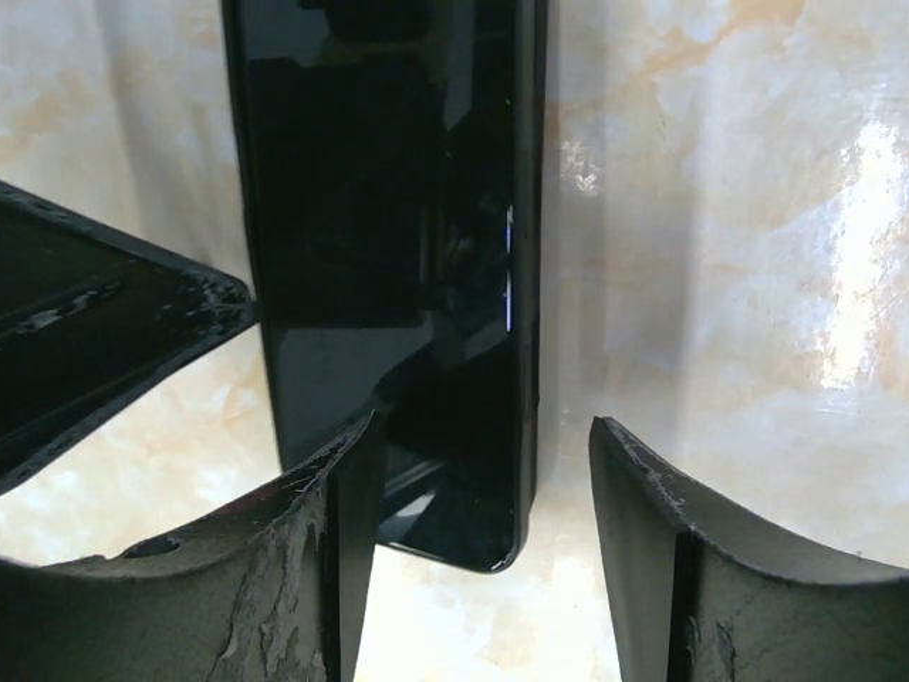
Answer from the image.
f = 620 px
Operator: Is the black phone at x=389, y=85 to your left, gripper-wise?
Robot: yes
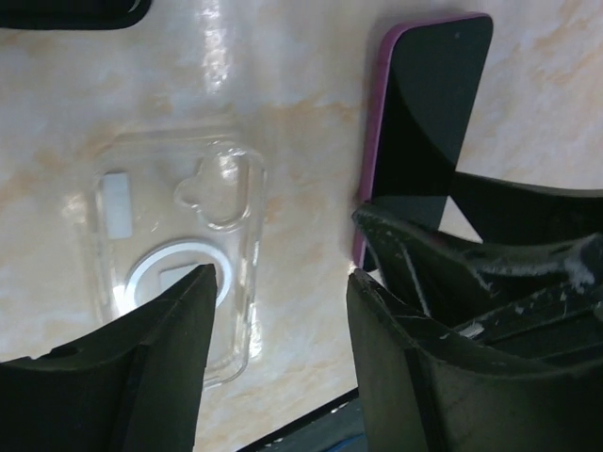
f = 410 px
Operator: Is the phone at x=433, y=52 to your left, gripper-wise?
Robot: no
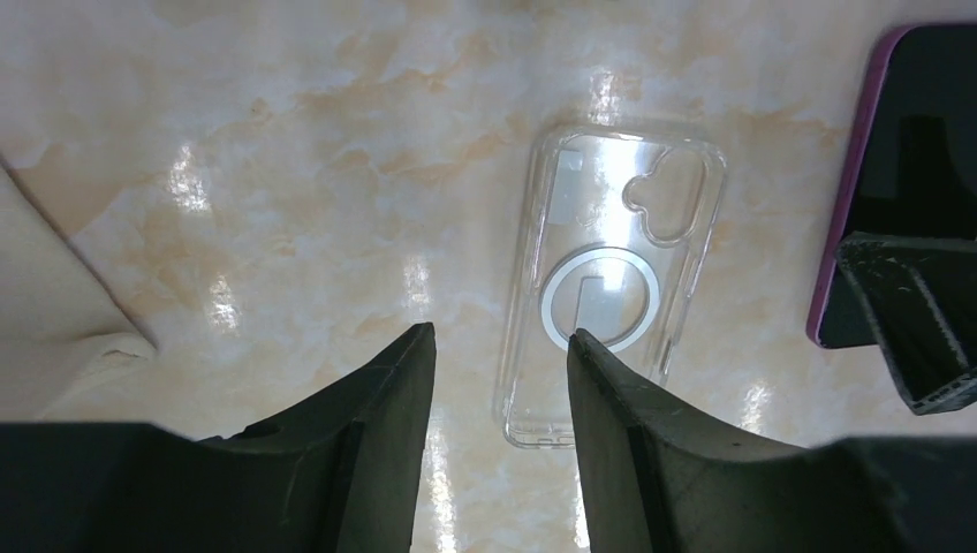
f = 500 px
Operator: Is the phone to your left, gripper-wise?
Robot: no
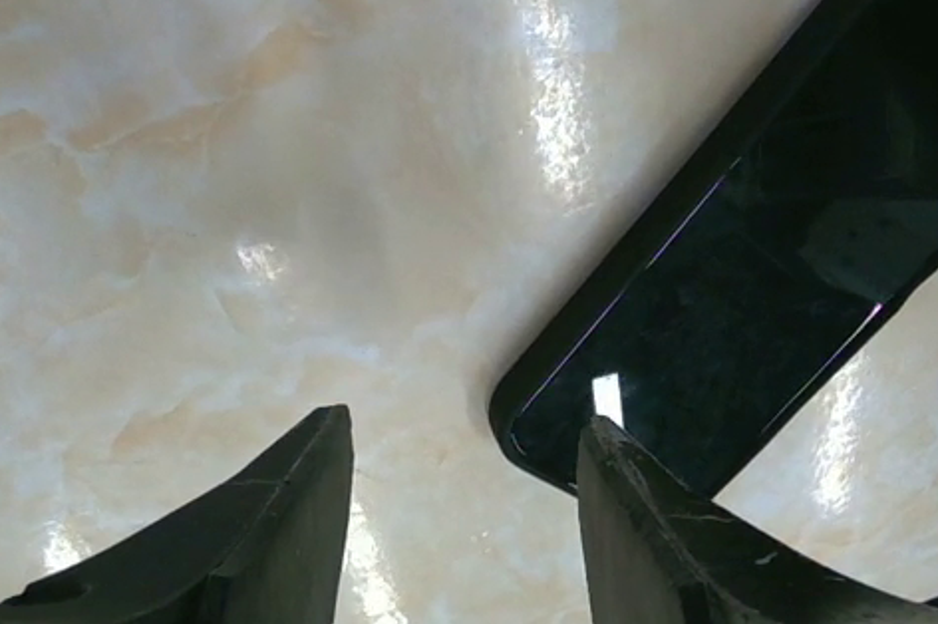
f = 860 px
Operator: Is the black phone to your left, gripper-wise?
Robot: no
